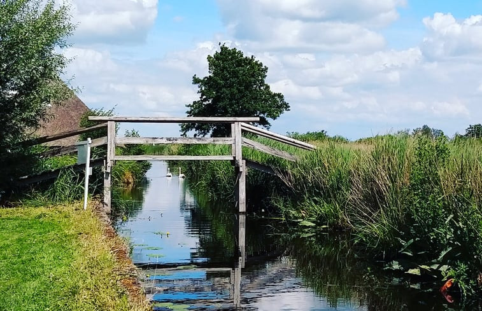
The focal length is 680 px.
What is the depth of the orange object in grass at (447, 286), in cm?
989.1
